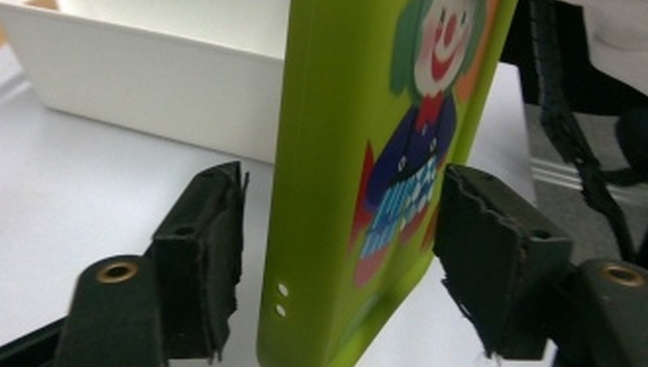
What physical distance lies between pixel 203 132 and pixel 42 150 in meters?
0.123

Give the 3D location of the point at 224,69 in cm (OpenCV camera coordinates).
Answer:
(-6.1, -7.0, 25.8)

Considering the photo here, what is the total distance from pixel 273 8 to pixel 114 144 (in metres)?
0.159

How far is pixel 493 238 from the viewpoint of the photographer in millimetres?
80

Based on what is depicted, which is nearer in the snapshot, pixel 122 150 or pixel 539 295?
pixel 539 295

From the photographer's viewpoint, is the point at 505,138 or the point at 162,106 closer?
the point at 162,106

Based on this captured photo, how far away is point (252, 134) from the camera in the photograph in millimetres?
295

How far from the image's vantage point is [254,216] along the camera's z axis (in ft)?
0.928

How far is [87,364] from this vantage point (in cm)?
4.9

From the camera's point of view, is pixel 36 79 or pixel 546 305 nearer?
pixel 546 305

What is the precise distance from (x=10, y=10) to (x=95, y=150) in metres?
0.104

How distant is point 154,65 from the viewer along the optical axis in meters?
0.269

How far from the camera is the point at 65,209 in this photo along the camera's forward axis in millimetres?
270

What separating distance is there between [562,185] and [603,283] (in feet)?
4.307

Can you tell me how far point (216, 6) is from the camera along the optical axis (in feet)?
1.077

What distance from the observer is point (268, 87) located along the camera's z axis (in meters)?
0.259

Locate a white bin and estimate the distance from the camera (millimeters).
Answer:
[130,48], 263 millimeters

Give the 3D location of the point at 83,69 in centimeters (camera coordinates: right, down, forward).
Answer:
(-16.9, -8.0, 28.7)
